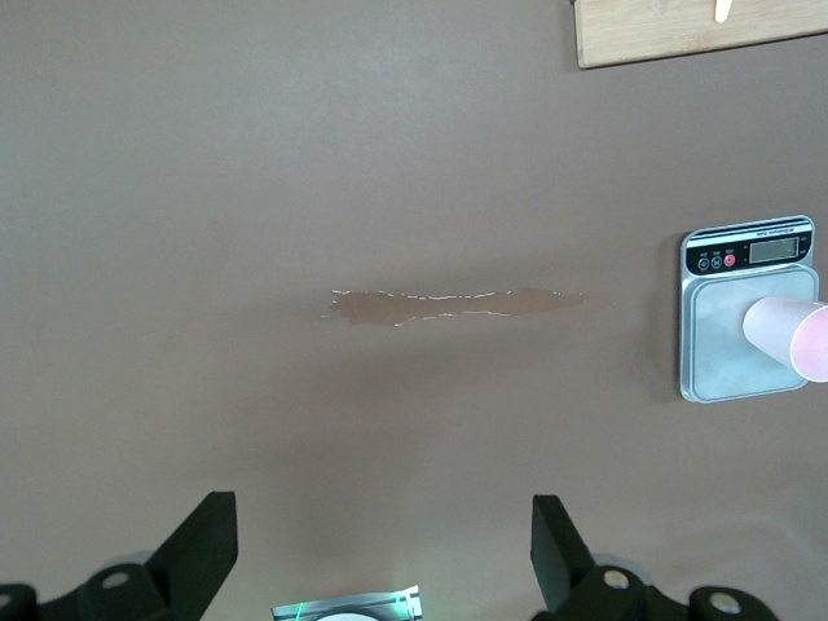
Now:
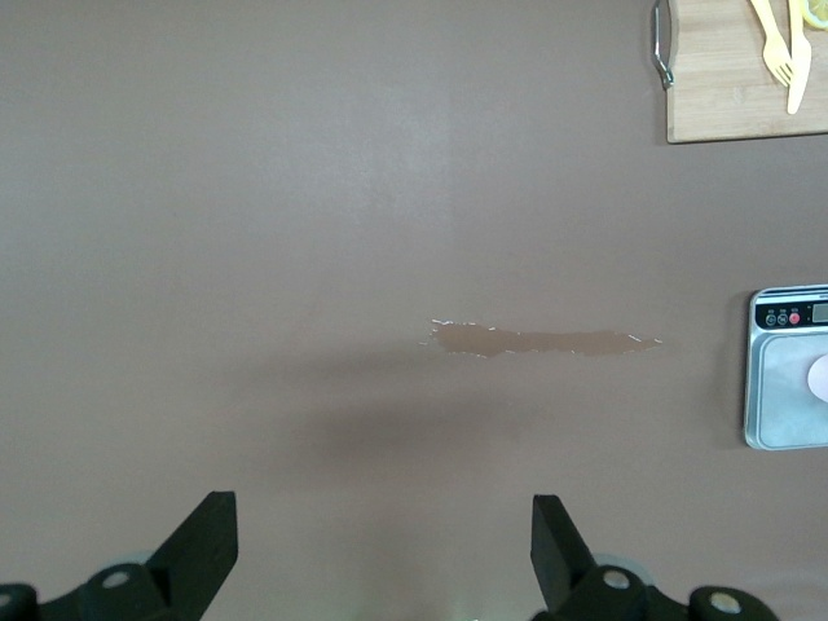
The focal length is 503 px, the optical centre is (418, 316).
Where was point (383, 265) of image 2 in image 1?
[269, 235]
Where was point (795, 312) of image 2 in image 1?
[730, 253]
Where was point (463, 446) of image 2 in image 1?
[381, 420]
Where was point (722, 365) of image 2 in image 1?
[654, 315]
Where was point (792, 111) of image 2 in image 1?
[721, 20]
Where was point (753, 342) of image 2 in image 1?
[685, 289]
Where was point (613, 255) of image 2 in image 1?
[526, 204]
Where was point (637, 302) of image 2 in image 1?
[556, 254]
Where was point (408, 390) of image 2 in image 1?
[314, 366]
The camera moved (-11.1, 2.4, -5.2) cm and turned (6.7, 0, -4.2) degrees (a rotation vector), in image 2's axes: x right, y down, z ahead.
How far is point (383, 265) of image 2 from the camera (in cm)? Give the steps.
Match in image 1: (269, 235)
Lens distortion: small
Without the rotation = (269, 235) rotated by (-6.7, 0, 4.2) degrees = (275, 284)
Parallax in x = 275 − 383 = -108 px
Pixels from centre = 275 − 418 = -143 px
Depth = (focal length × move right − pixels from centre × move ahead) / parallax = (503 × (-11.1) − (-143) × (-5.2)) / (-108) = (-5583.3 − 743.6) / (-108) = -6326.9 / (-108) = 58.6 cm
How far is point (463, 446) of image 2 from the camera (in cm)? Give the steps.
Match in image 1: (381, 420)
Lens distortion: small
Without the rotation = (381, 420) rotated by (-6.7, 0, 4.2) degrees = (370, 480)
Parallax in x = 370 − 463 = -93 px
Pixels from centre = 370 − 418 = -48 px
Depth = (focal length × move right − pixels from centre × move ahead) / parallax = (503 × (-11.1) − (-48) × (-5.2)) / (-93) = (-5583.3 − 249.6) / (-93) = -5832.9 / (-93) = 62.7 cm
